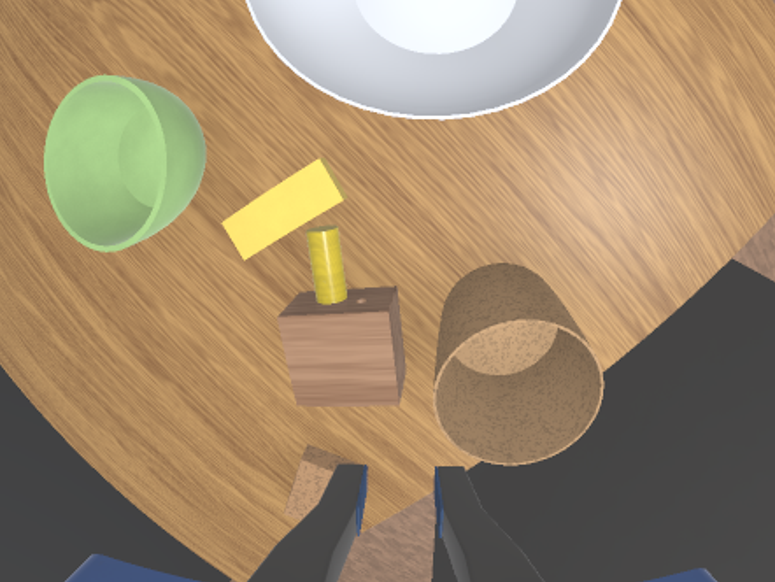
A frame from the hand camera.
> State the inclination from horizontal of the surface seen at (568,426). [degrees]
90
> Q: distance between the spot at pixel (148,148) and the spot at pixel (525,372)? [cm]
32
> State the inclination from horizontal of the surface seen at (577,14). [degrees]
60
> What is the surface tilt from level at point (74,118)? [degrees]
87
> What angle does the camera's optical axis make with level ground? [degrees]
69
